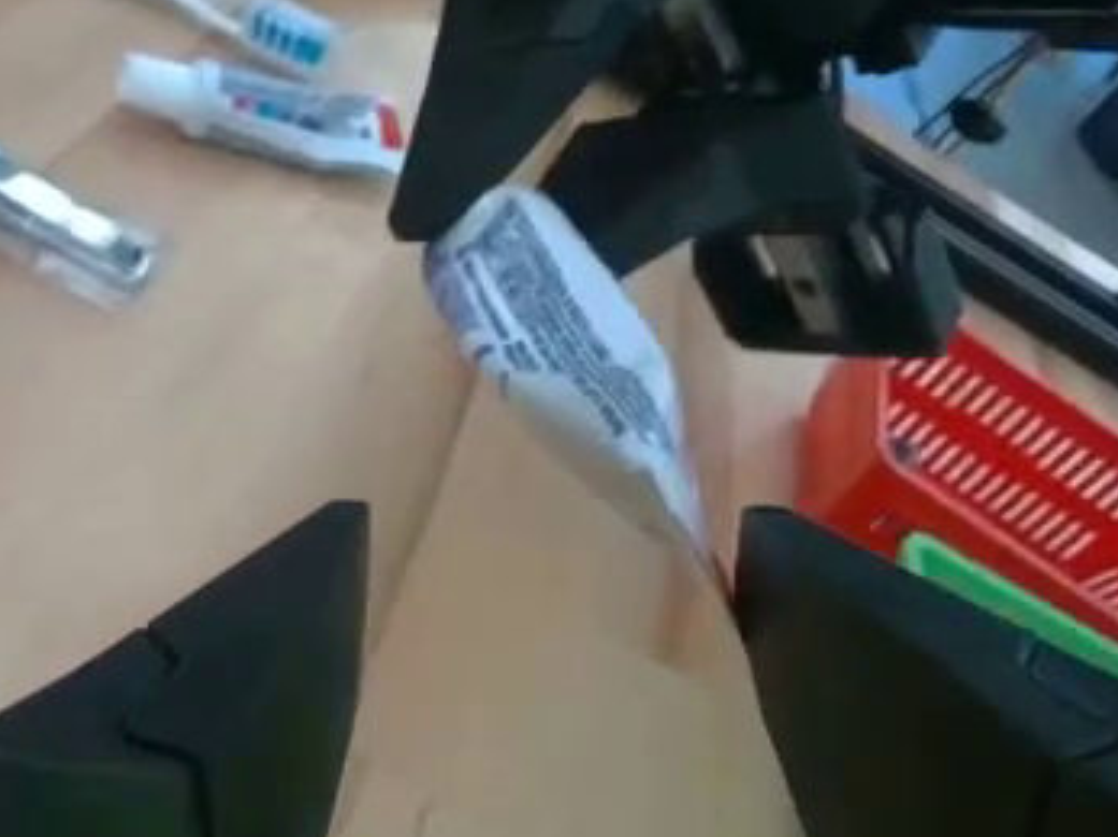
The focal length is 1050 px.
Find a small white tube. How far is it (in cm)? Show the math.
Location: (323, 130)
Edge pixels: (254, 153), (270, 77)
Span in pixels = √((270 - 254)² + (153 - 77)²) = 78 px
True span ≈ 2.5 cm
Distance from the camera = focal length · true span / span in pixels = 1050 · 2.5 / 78 = 33.7 cm
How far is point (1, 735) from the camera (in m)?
0.059
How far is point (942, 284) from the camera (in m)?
0.221
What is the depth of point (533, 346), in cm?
12.4
